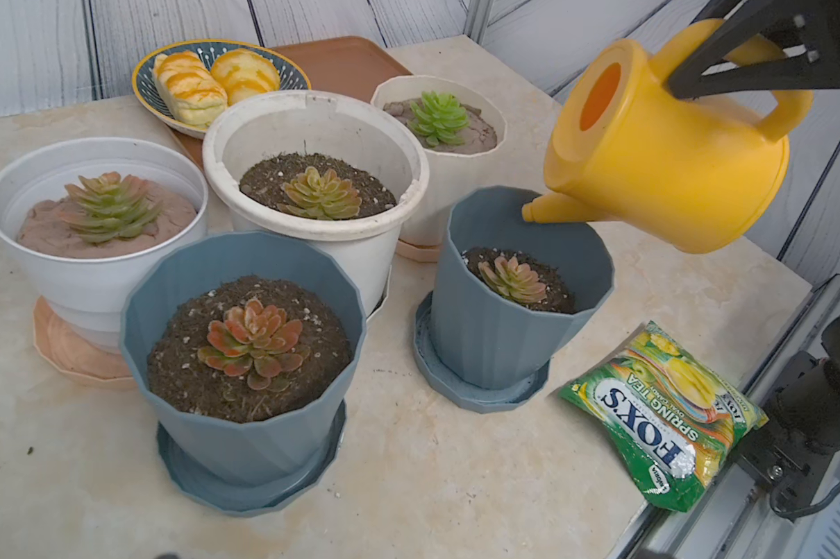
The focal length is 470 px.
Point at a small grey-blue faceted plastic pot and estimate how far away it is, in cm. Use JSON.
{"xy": [509, 322], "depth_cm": 32.5}
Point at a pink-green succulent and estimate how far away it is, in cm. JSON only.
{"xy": [511, 278], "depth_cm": 38.0}
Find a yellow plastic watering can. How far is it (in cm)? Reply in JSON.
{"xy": [661, 151], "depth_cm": 27.5}
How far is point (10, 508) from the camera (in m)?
0.30
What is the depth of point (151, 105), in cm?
51.8
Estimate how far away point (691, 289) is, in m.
0.57
